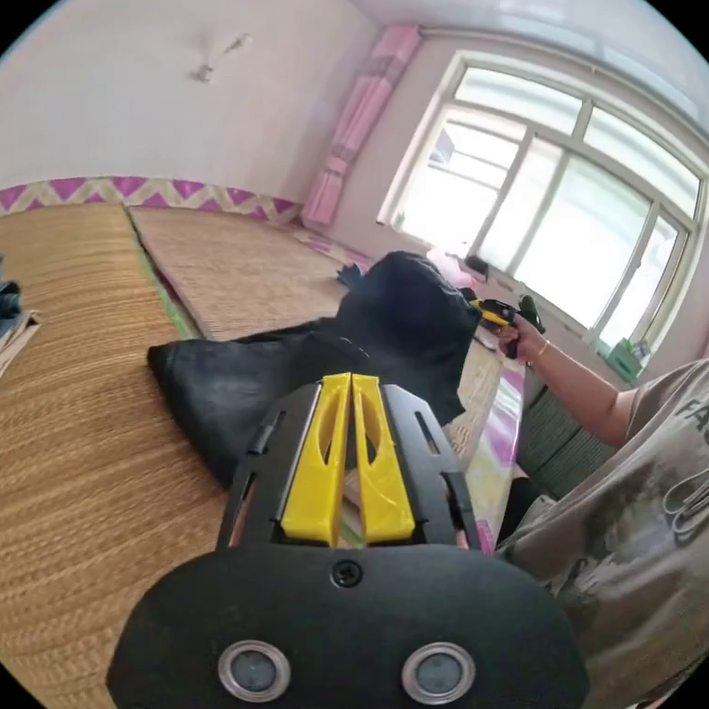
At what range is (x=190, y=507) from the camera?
17.5cm

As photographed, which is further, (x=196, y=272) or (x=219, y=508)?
(x=196, y=272)

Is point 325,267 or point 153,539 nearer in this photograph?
point 153,539

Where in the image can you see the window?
[554,199]

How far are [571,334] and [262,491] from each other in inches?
75.34

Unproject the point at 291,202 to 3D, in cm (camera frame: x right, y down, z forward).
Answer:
(-54.0, -132.7, 203.4)

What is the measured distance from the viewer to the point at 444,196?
1705mm

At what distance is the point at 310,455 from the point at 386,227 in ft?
6.760

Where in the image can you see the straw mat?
(64, 478)

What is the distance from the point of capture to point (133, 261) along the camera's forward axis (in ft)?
1.644

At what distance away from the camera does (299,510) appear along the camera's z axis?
62mm

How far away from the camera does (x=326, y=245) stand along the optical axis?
1683 mm

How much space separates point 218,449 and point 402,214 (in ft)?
6.719

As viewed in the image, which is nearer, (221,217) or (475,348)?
(475,348)

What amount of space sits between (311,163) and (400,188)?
0.812 meters

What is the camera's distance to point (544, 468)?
130.4 cm

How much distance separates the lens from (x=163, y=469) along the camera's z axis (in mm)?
190

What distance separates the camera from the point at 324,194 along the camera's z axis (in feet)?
6.258

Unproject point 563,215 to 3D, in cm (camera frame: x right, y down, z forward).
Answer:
(138.8, -95.4, 126.9)
